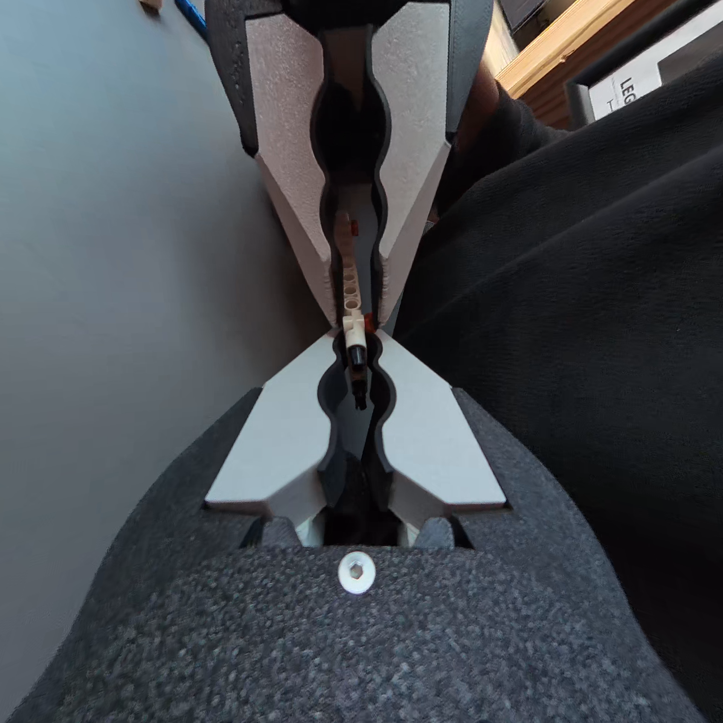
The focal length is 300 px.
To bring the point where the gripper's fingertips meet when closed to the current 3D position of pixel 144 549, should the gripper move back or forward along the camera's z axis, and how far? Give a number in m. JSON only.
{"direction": "back", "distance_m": 0.097}

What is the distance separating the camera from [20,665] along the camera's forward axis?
76mm

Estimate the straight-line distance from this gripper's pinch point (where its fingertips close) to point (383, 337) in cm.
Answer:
3.2

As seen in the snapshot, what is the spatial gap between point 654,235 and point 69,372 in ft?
0.766

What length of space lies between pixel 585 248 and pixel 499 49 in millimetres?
6210

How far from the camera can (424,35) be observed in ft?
0.311

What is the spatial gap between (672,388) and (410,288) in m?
0.149

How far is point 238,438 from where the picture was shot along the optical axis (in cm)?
7.9

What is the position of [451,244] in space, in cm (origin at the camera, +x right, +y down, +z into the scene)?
(6.3, -8.2, 21.3)

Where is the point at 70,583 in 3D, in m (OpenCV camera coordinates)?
(-0.081, 0.062, 0.084)

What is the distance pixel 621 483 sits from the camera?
119 mm

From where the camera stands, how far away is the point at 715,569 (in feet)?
0.325

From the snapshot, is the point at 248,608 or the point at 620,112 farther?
the point at 620,112

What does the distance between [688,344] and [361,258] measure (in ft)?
0.540

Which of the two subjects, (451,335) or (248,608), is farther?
(451,335)

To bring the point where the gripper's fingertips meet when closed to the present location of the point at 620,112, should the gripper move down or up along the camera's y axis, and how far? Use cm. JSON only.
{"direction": "up", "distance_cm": 12.0}

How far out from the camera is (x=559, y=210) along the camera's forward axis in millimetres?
174

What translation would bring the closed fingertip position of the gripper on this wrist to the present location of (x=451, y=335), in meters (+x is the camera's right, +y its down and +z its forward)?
(0.053, -0.001, 0.026)

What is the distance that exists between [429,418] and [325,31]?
13.8cm

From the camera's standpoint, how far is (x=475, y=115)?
21.3 centimetres

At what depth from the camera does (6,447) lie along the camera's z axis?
0.083 meters

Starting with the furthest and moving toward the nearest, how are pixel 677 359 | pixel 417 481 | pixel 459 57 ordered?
pixel 677 359
pixel 459 57
pixel 417 481

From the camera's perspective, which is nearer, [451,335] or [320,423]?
[320,423]

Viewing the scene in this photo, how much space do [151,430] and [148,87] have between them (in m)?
0.148

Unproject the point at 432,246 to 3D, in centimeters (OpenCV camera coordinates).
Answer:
(5.2, -8.5, 22.5)

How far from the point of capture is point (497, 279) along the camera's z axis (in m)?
0.172

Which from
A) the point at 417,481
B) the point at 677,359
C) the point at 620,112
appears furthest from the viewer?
the point at 620,112
